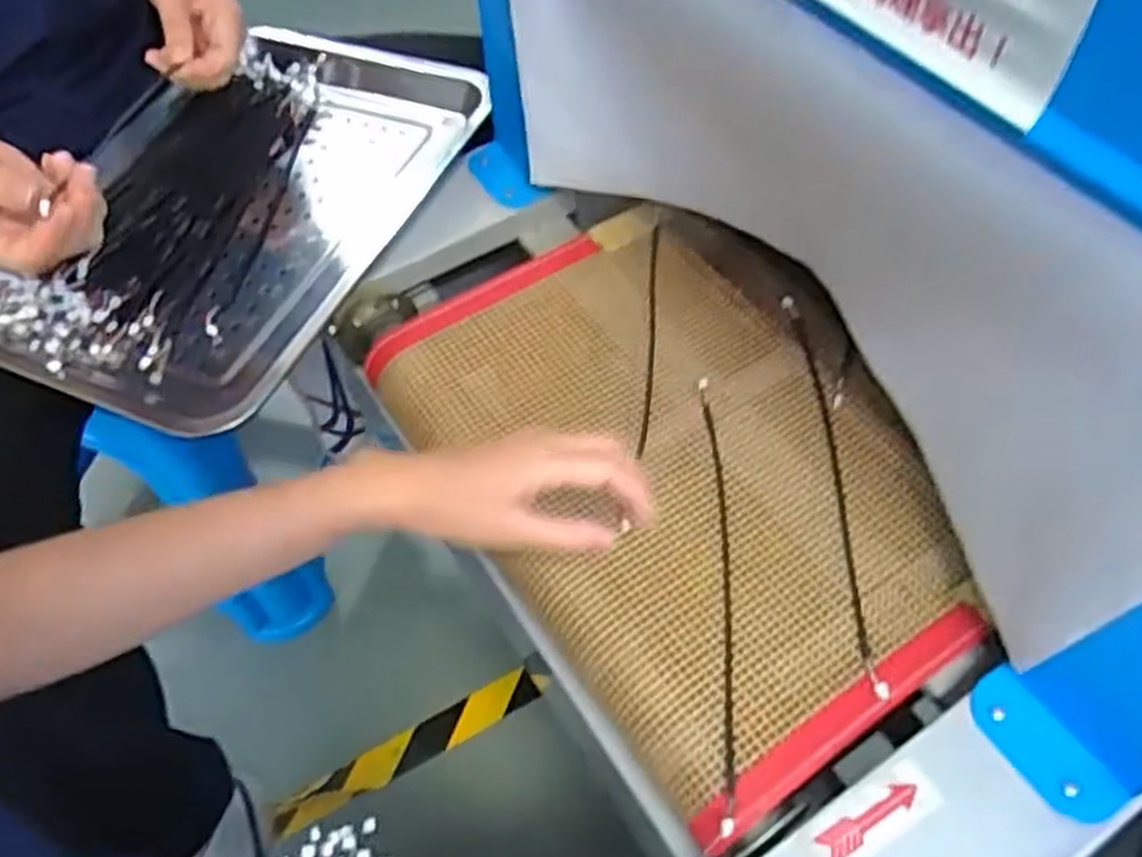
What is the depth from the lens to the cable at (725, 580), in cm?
50.3
